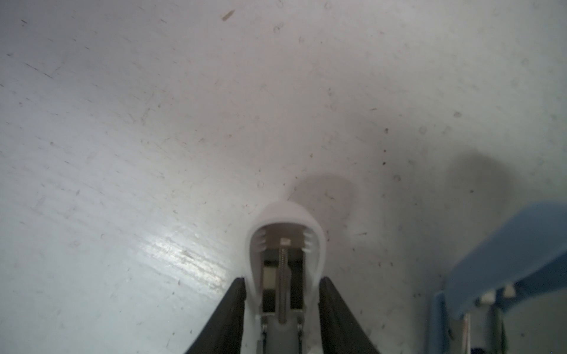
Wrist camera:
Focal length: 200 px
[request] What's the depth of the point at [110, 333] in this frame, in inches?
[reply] 3.9 in
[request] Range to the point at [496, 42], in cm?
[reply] 11.4 cm
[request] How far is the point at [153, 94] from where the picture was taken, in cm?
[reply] 10.6 cm
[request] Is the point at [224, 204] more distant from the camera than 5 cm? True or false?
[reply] true
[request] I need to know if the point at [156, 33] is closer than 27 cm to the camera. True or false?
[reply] true
